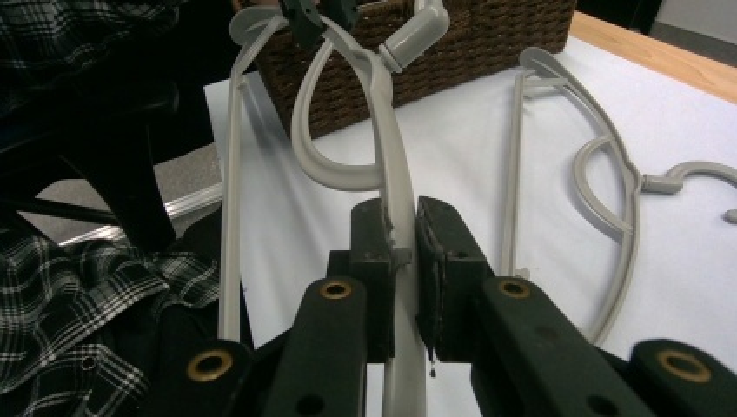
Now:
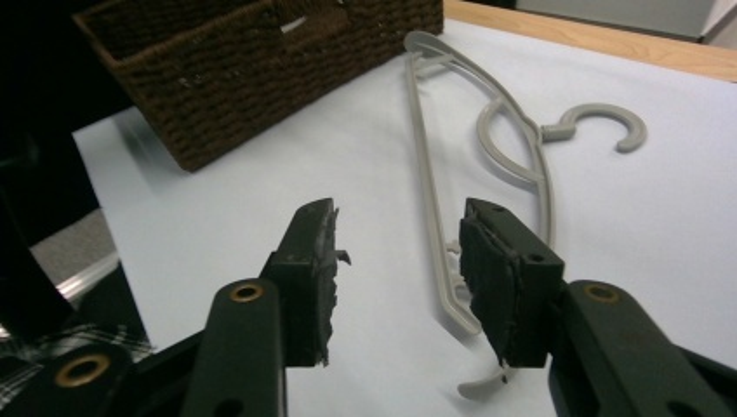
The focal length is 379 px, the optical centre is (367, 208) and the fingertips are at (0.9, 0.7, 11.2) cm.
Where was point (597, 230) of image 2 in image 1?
[675, 294]
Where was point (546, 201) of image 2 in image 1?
[628, 253]
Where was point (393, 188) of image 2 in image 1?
[476, 203]
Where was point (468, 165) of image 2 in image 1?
[556, 198]
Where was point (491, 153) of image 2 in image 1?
[581, 191]
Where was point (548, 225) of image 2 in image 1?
[624, 275]
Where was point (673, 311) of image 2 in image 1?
out of view
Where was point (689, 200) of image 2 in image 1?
out of view
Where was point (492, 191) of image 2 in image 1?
[575, 230]
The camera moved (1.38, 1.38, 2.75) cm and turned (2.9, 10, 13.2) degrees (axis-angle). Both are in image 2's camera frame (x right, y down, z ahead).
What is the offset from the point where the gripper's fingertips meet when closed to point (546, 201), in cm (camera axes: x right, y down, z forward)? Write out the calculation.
In image 1: (628, 253)
Lens distortion: small
Without the rotation = (628, 253) rotated by (-2.9, -10, -13.2) degrees = (546, 219)
Parallax in y = 219 − 201 = 18 px
Pixels from centre = 219 − 208 = 11 px
Depth = (focal length × move down − pixels from centre × move ahead) ÷ parallax = (379 × 1.38 − 11 × 2.75) ÷ 18 = (523.02 − 30.25) ÷ 18 = 492.77 ÷ 18 = 27.4 cm
Right of the camera = (x − centre x) × depth ÷ focal length = (546 − 367) × 27.4 ÷ 379 = 12.9 cm
Down from the camera = (y − centre y) × depth ÷ focal length = (201 − 208) × 27.4 ÷ 379 = -0.5 cm
From the fingertips = (right, down, depth) − fingertips = (12.9, -0.5, 27.4) − (0.9, 0.7, 11.2) = (12.0, -1.2, 16.2) cm
Would the fingertips close on that exact spot? no
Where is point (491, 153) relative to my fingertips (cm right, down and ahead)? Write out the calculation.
In image 1: (581, 191)
Lens distortion: small
Without the rotation = (581, 191) rotated by (-2.9, -10, -13.2) degrees = (494, 173)
Parallax in y = 173 − 153 = 20 px
Pixels from centre = 173 − 208 = -35 px
Depth = (focal length × move down − pixels from centre × move ahead) ÷ parallax = (379 × 1.38 − (-35) × 2.75) ÷ 20 = (523.02 − (-96.25)) ÷ 20 = 619.27 ÷ 20 = 31.0 cm
Right of the camera = (x − centre x) × depth ÷ focal length = (491 − 367) × 31.0 ÷ 379 = 10.1 cm
Down from the camera = (y − centre y) × depth ÷ focal length = (153 − 208) × 31.0 ÷ 379 = -4.5 cm
From the fingertips = (right, down, depth) − fingertips = (10.1, -4.5, 31.0) − (0.9, 0.7, 11.2) = (9.2, -5.2, 19.8) cm
Would the fingertips close on that exact spot? no
